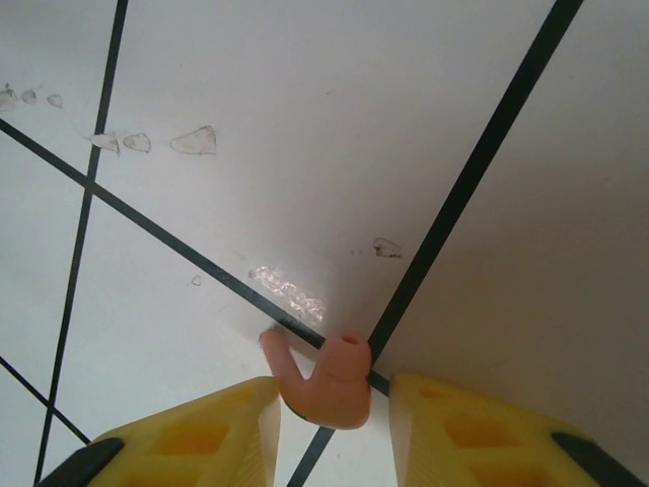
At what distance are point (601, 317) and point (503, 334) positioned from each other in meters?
0.017

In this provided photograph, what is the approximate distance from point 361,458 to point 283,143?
0.266 feet

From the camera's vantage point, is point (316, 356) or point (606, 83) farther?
point (316, 356)

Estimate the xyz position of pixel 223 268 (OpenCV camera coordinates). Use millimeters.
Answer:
(-27, 6, 108)

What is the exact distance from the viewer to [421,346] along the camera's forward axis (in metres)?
0.089

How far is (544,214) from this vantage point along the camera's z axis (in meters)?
0.074

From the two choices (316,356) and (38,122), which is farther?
(38,122)

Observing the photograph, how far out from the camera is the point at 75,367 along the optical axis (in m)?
0.148

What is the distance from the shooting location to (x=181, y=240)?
4.44 inches

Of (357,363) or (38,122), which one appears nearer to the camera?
(357,363)

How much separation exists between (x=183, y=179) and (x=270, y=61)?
0.039 meters

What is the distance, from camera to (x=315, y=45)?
8.5 cm

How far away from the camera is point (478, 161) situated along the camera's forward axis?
0.251ft

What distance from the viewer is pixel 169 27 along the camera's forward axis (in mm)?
100

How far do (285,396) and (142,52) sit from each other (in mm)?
96

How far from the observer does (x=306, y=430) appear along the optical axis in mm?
108

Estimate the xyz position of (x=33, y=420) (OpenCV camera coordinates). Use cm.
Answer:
(-12.4, 7.4, 17.0)
